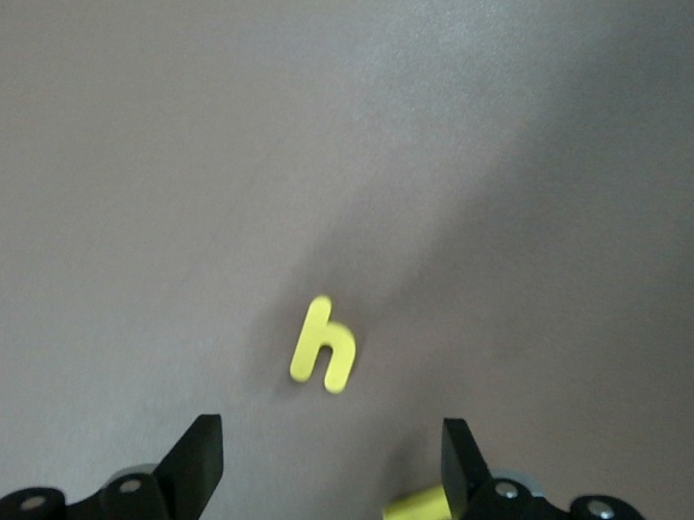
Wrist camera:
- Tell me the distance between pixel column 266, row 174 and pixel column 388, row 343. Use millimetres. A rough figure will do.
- approximately 84 mm
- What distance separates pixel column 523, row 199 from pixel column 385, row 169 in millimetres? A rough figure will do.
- approximately 57 mm
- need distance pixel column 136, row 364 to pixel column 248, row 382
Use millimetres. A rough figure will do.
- approximately 48 mm
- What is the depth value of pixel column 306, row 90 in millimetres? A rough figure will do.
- approximately 187 mm
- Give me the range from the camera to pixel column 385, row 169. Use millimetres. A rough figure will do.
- approximately 187 mm
